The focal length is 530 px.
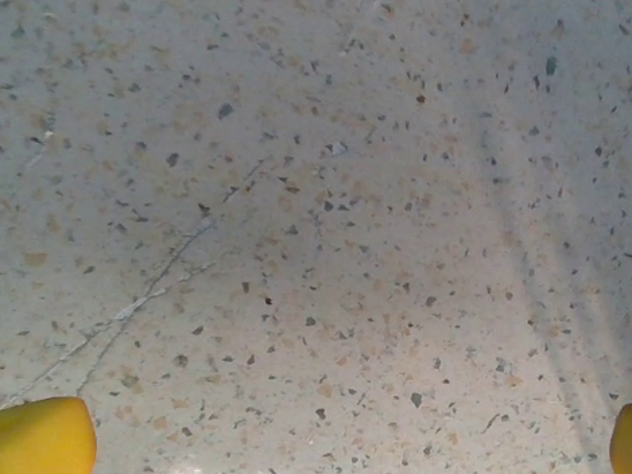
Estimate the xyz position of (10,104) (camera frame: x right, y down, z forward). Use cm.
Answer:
(-7.7, -3.4, 13.6)

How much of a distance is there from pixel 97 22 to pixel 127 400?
0.325ft

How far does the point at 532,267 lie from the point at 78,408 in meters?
0.12

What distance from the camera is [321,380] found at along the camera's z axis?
0.483ft

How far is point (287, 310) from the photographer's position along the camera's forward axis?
145 millimetres

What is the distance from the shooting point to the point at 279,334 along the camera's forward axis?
0.477ft

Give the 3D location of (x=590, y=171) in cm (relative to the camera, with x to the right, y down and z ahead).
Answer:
(8.3, -2.0, 15.3)

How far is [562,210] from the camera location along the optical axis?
0.15 meters

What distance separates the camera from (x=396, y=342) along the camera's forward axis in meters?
0.15

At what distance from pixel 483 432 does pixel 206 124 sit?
0.390ft

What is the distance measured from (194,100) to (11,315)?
7.3 centimetres

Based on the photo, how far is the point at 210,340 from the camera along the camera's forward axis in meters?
0.14

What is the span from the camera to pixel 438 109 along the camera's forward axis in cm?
14.7

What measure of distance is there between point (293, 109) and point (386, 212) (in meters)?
0.04

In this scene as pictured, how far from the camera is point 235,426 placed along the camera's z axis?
14.5cm

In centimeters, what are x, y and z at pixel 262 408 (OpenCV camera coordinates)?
(-1.5, 4.7, 14.6)

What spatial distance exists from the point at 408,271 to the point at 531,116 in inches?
2.29

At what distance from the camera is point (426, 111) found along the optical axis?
14.7 centimetres
